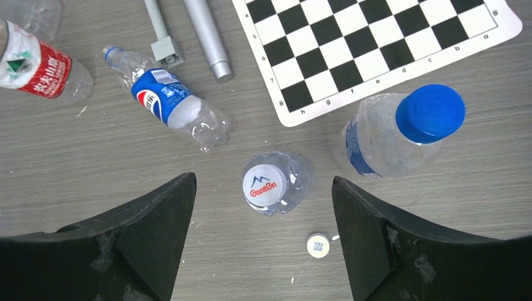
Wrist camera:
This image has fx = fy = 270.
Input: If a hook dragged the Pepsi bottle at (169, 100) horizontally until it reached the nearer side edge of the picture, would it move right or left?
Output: Left.
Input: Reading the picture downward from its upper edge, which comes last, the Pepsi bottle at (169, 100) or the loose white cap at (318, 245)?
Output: The loose white cap.
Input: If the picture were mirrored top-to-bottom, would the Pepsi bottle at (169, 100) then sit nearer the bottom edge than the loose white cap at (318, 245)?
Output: Yes.
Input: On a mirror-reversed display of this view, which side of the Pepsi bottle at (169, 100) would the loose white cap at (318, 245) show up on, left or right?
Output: Left.
